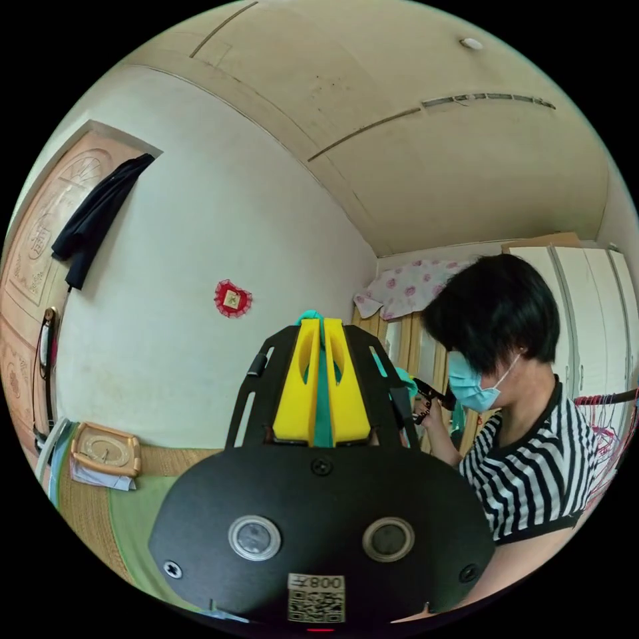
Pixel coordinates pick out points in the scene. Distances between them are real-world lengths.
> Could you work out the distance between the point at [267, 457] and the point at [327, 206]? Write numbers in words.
Two hundred sixty-six centimetres.
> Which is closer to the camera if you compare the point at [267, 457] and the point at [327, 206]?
The point at [267, 457].
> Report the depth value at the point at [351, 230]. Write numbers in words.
Two hundred sixty-two centimetres.
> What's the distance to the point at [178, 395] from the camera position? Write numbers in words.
One hundred six centimetres.
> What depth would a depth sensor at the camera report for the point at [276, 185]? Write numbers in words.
One hundred fifty-five centimetres.
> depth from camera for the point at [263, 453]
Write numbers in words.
Five centimetres.
